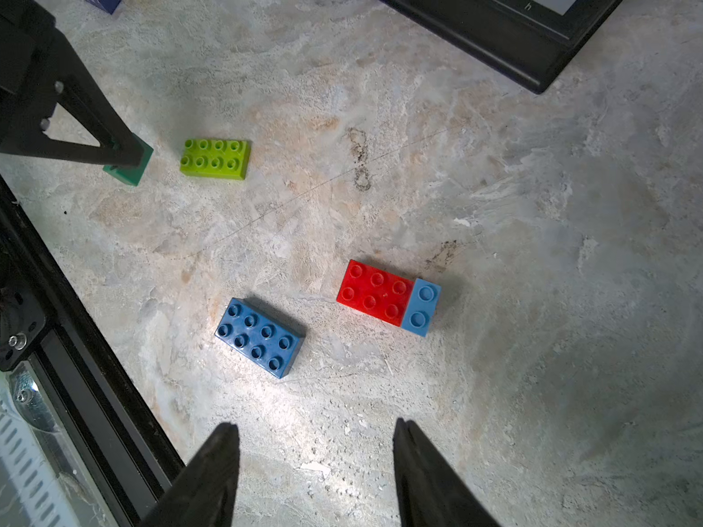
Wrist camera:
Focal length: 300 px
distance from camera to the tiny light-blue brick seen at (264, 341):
0.23 meters
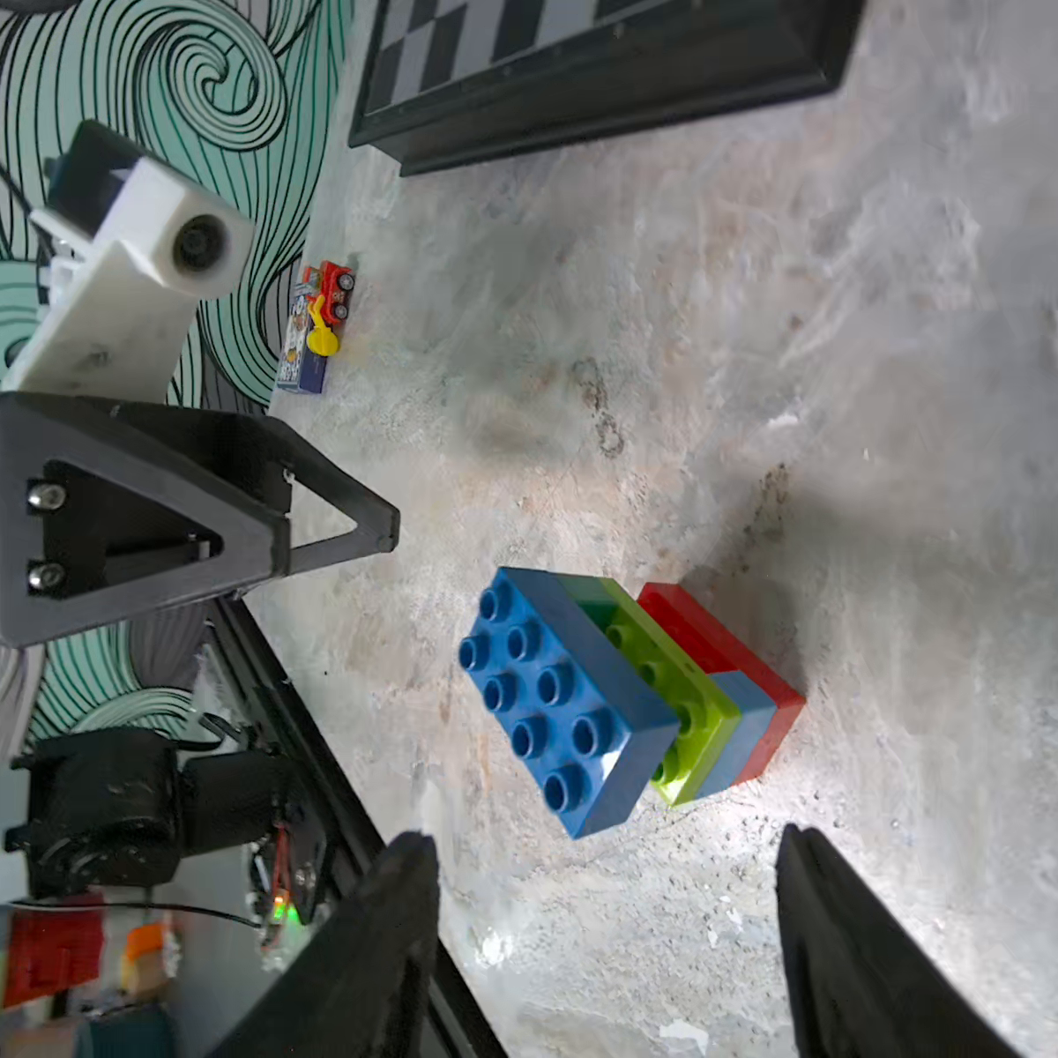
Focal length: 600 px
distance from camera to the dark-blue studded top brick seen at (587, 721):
0.13 meters
